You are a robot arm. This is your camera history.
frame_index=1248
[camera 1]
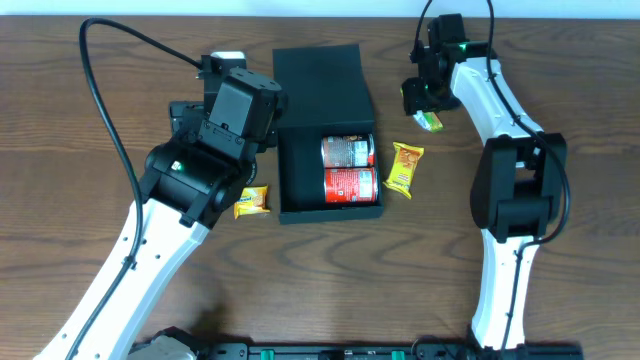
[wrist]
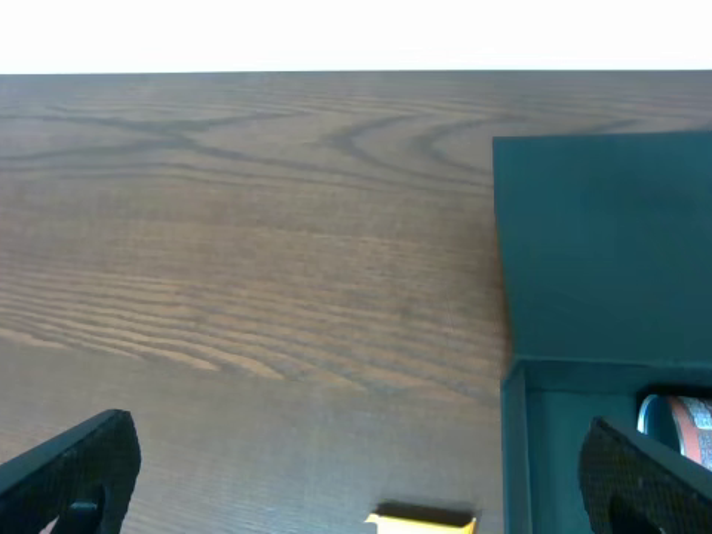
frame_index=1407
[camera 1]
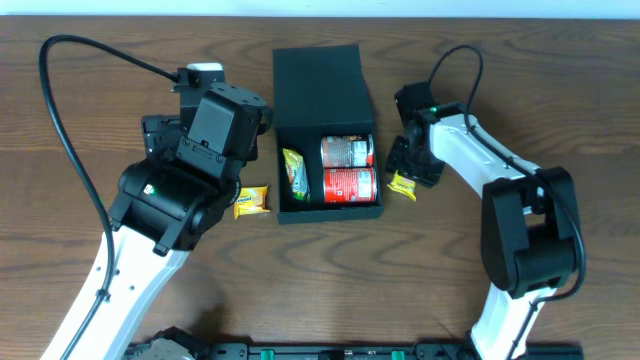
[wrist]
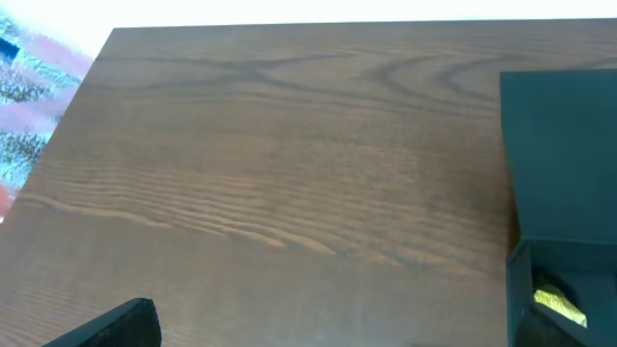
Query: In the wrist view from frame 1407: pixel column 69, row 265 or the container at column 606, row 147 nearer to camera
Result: container at column 606, row 147
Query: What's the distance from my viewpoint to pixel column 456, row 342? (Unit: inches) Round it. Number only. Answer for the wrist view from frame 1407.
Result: 14
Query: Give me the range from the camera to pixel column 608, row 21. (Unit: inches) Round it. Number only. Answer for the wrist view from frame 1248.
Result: 18
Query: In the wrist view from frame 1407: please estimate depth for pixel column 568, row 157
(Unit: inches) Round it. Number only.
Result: 15
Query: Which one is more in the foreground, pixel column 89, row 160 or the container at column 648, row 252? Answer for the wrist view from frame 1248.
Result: container at column 648, row 252
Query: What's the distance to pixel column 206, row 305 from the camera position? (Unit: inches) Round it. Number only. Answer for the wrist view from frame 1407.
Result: 18
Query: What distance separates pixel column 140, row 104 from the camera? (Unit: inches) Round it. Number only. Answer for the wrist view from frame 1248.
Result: 23
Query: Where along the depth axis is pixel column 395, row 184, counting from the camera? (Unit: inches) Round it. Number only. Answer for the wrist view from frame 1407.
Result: 18
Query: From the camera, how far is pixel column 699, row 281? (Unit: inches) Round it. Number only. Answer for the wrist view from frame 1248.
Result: 13
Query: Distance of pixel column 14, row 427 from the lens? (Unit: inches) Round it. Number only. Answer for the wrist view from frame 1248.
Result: 17
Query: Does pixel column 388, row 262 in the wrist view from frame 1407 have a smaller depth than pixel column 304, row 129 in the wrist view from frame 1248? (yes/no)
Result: yes
